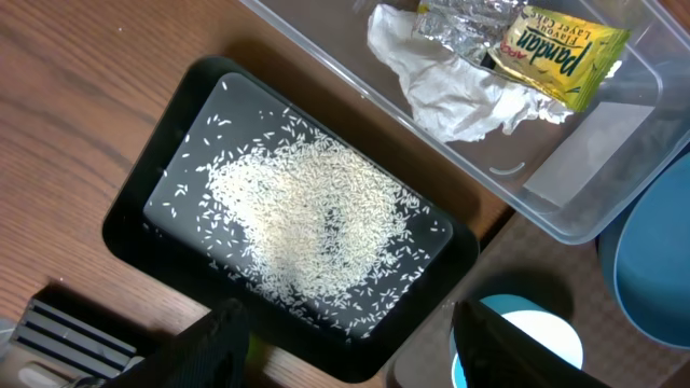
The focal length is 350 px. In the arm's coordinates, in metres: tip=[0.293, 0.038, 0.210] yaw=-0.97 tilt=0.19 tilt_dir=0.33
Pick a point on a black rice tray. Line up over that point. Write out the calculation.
Black rice tray: at (176, 232)
Going straight down, the gripper lands at: (333, 166)
Gap right in the image ~ -0.144 m
Gap up in the image ~ -0.062 m
Image right, in the arm's axes = (cos(yaw), sin(yaw)) = (cos(-0.97), sin(-0.97)) = (0.565, -0.825)
Image up, in the arm's axes = (-sin(yaw), cos(yaw)) = (0.825, 0.565)
Move = gap right * image right + gap up * image up = -0.144 * (0.565, -0.825) + (-0.062) * (0.825, 0.565) = (-0.133, 0.084) m
Goal = tip + move = (0.293, 0.038) + (-0.133, 0.084) = (0.160, 0.122) m
Distance to move = sqrt((-0.133)**2 + 0.084**2) = 0.157 m
Already lined up (within 0.02 m)? 0.157 >= 0.02, so no
